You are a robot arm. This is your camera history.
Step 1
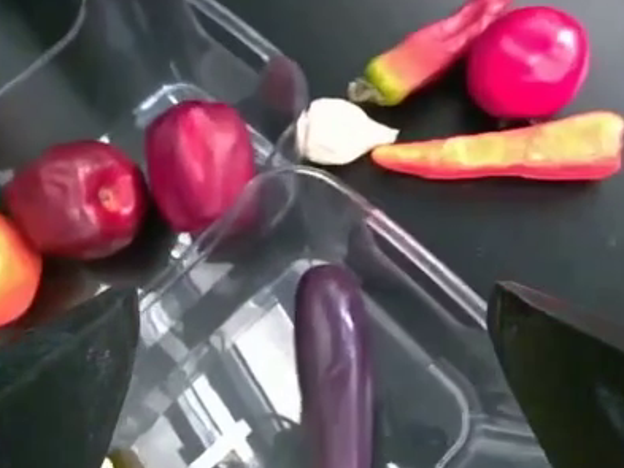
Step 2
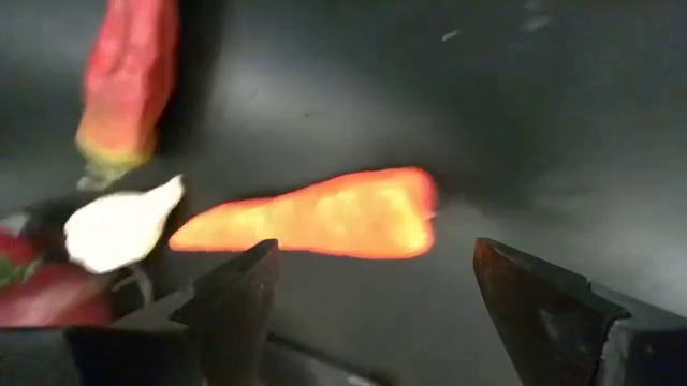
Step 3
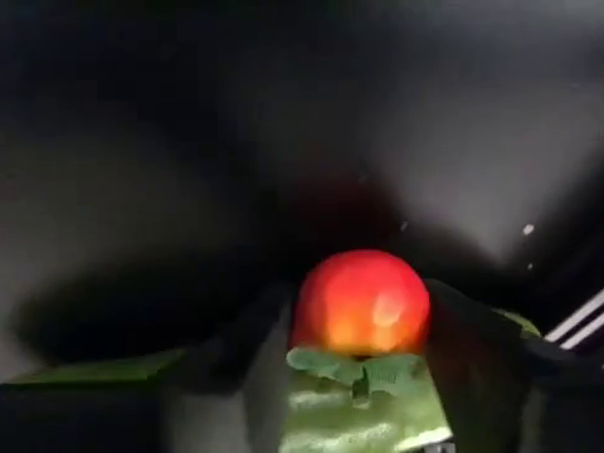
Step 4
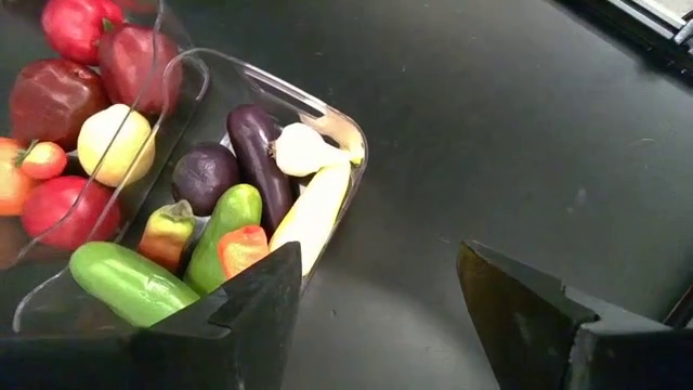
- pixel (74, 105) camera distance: 12.2 inches
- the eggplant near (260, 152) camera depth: 12.4 inches
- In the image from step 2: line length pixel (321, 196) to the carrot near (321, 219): 0.4 inches
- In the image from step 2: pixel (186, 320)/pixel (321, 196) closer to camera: pixel (186, 320)
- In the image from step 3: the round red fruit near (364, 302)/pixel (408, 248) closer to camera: the round red fruit near (364, 302)
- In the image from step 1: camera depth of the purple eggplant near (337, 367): 11.2 inches
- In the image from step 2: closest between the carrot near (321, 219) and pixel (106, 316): the carrot near (321, 219)
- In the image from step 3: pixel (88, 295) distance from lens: 4.3 inches
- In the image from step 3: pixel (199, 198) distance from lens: 3.6 inches
